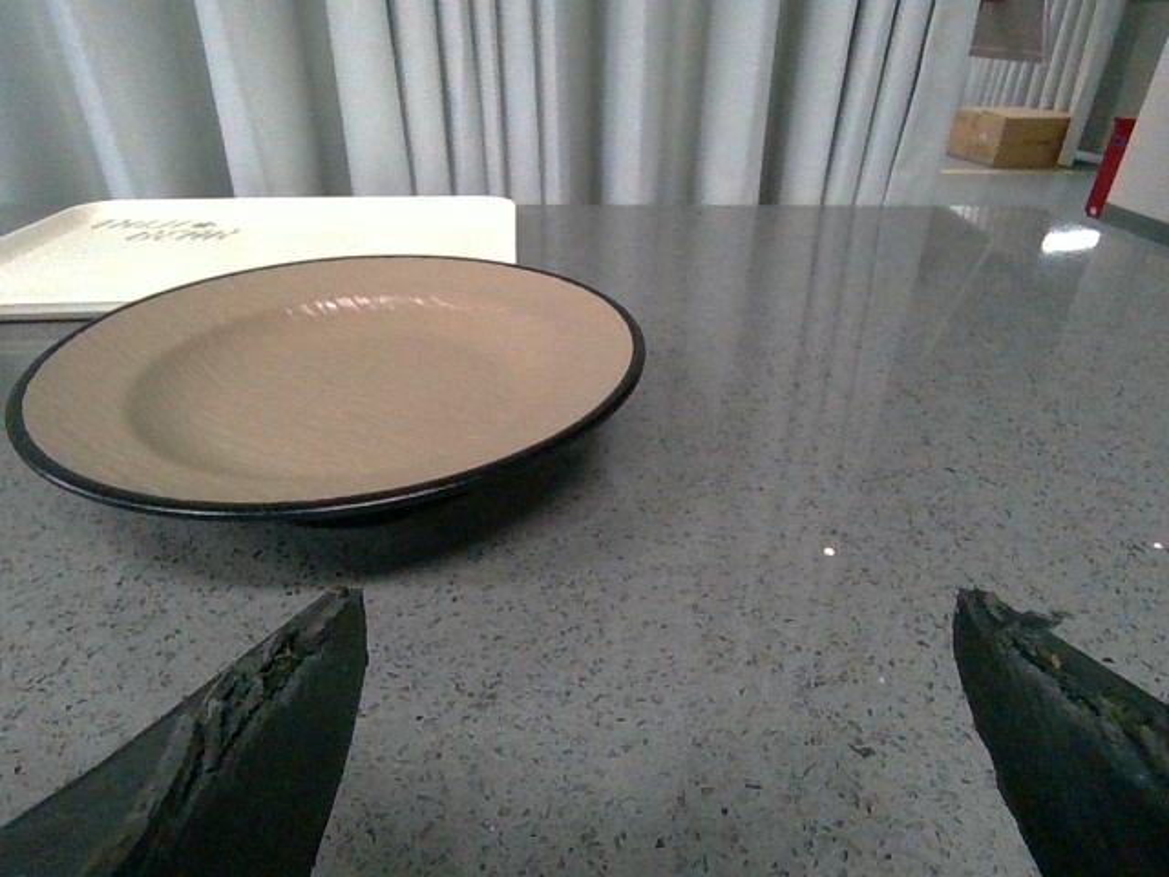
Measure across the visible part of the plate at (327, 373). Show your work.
Real size: about 20.4 cm
Edges: (11, 392), (631, 392)
Size in the image = 631 - 11 = 620 px
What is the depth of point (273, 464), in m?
0.259
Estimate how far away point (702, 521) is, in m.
0.264
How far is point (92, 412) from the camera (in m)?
0.243
